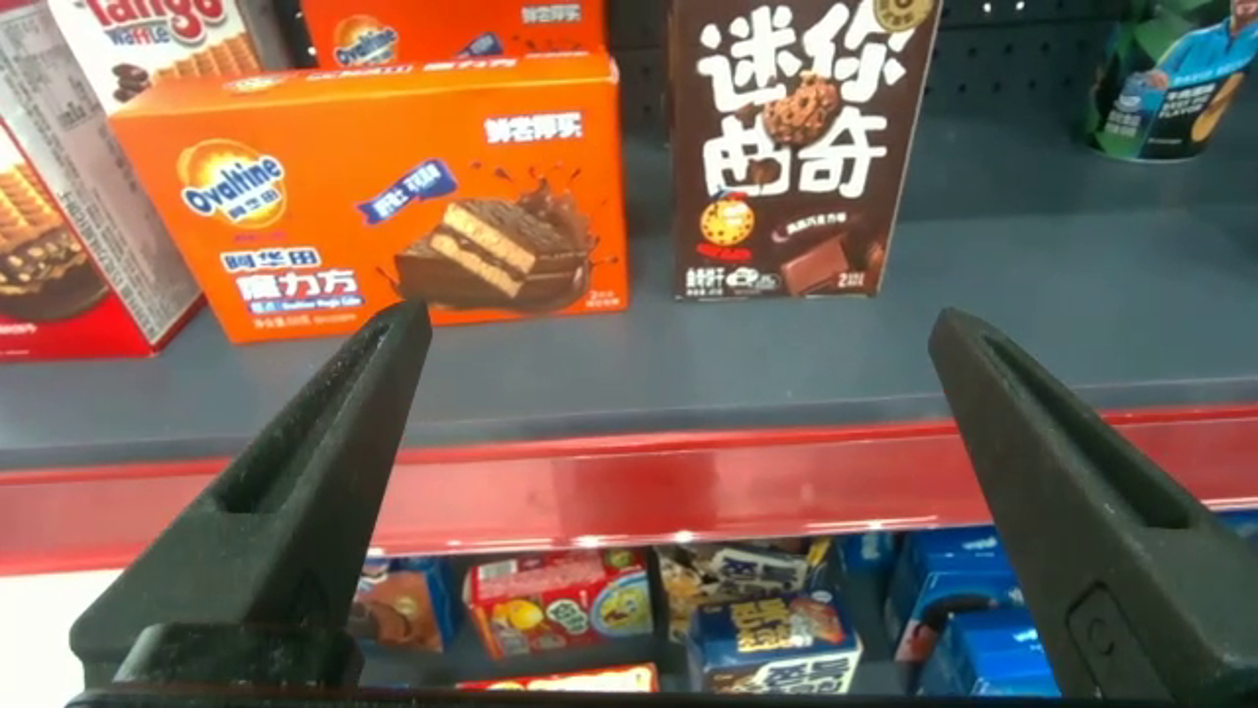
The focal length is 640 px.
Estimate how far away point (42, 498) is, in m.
0.219
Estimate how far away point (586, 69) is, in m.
0.213
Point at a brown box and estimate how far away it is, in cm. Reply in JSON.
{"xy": [797, 79], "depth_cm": 21.6}
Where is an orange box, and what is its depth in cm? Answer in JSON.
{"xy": [360, 187], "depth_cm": 22.6}
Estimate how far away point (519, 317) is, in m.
0.263
